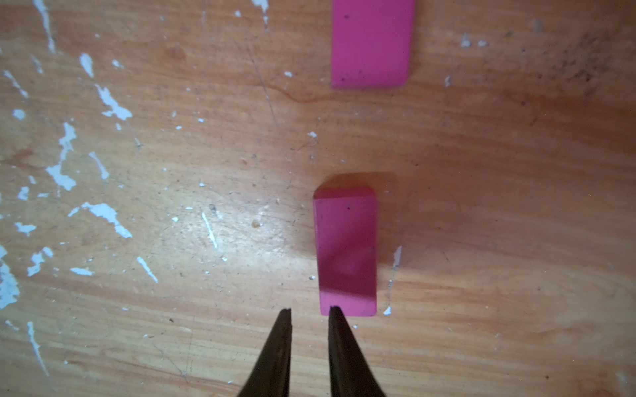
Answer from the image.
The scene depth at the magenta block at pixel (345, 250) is 3.8 in.
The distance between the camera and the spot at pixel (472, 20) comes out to 3.5 in.
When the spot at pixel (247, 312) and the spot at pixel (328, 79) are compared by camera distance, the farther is the spot at pixel (247, 312).
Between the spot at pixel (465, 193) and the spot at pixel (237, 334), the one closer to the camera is the spot at pixel (465, 193).
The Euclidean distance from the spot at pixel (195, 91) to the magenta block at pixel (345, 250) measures 3.9 in.
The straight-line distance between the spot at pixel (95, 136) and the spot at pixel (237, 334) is 5.3 in.
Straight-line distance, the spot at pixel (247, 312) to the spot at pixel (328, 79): 5.2 in.
